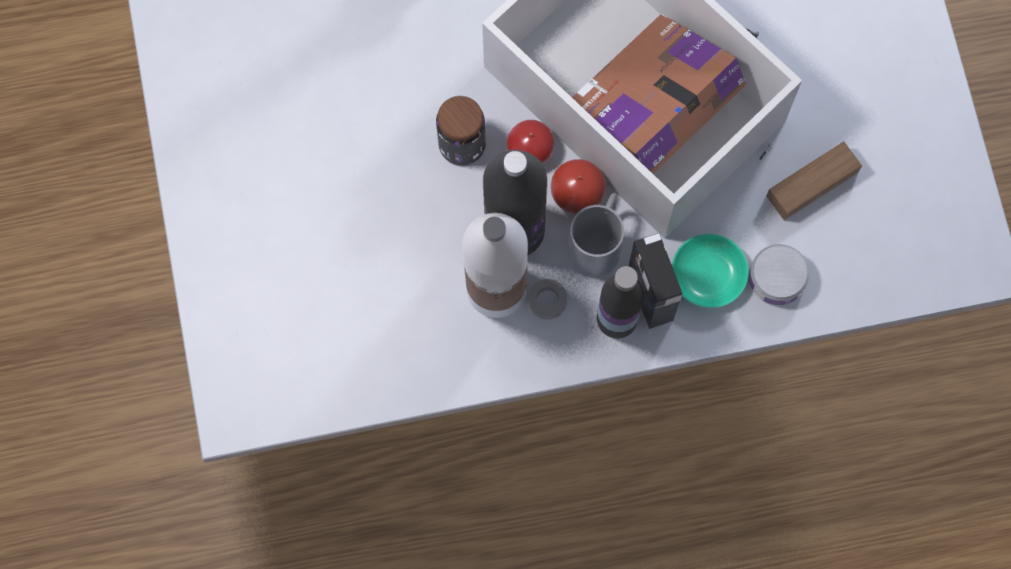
**Question:** The can @ 779,274 — depth?
(1) 2.73 meters (2) 4.67 meters
**Answer:** 1

**Question:** If you measured straight from the jar @ 460,130 to the can @ 779,274 with a ruler, what would you get?
(1) 0.50 meters (2) 1.01 meters (3) 1.43 meters (4) 0.71 meters
**Answer:** 1

**Question:** Checking: how far is the point at 759,235 from my camera right now?
(1) 1.88 meters (2) 6.07 meters (3) 2.78 meters (4) 4.11 meters
**Answer:** 3

**Question:** Compute the depth of the jar @ 460,130 in camera coordinates.
(1) 3.93 meters (2) 2.70 meters
**Answer:** 2

**Question:** whats closer to the camera the bottle @ 495,264 or the point at 402,480
(1) the bottle @ 495,264 (2) the point at 402,480
**Answer:** 1

**Question:** Checking: how far is the block @ 813,180 from my camera right now?
(1) 5.15 meters (2) 2.77 meters (3) 1.49 meters (4) 9.58 meters
**Answer:** 2

**Question:** What is the distance between the camera and the point at 779,137?
(1) 2.82 meters (2) 6.13 meters
**Answer:** 1

